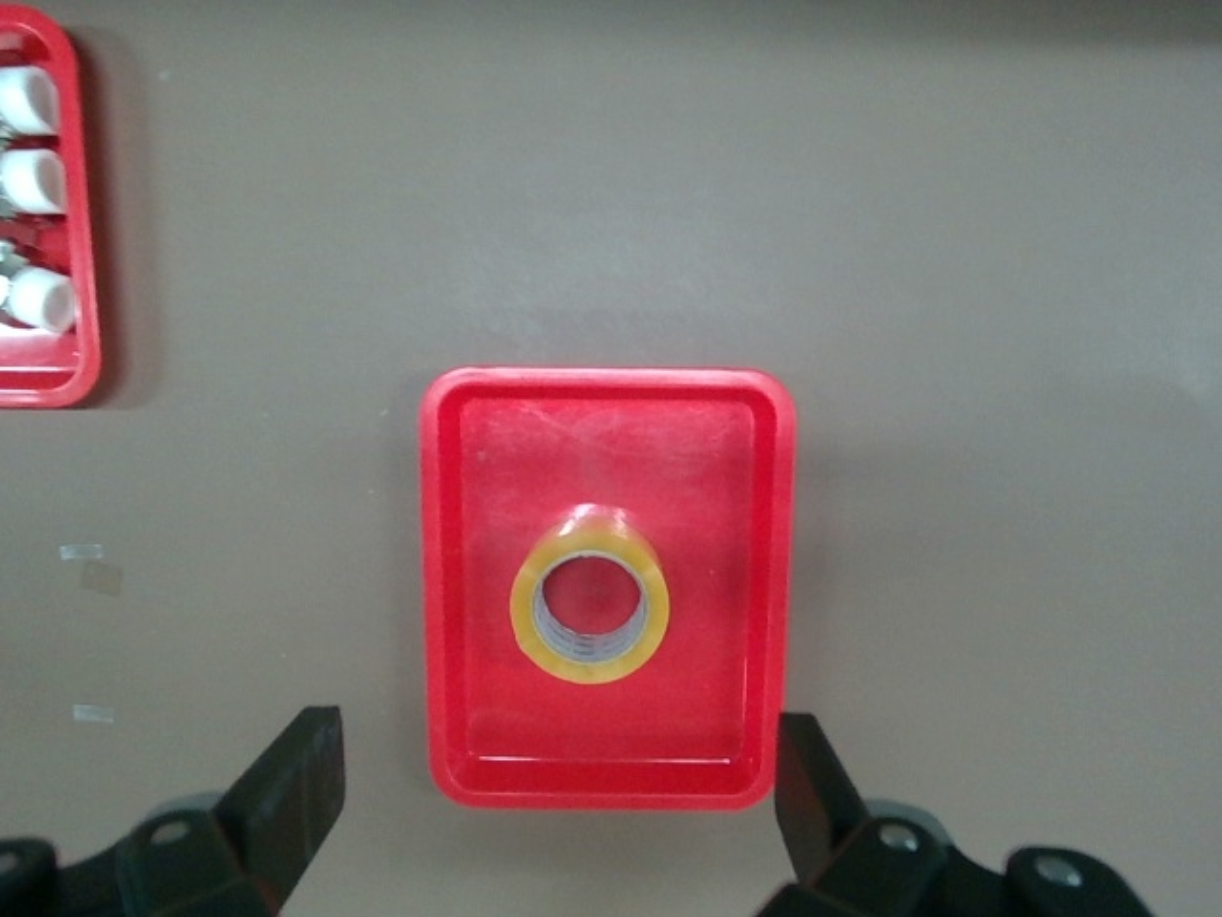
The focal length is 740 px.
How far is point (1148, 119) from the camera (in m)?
0.518
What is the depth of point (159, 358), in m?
0.544
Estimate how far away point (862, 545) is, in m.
0.560
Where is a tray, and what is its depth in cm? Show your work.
Location: (631, 440)
Edge pixels: (604, 808), (607, 368)
Span in pixels = √((607 - 604)² + (808 - 368)²) = 440 px
Physical span ≈ 32.8 cm
Distance from the camera = focal length · physical span / span in pixels = 740 · 32.8 / 440 = 55.2 cm
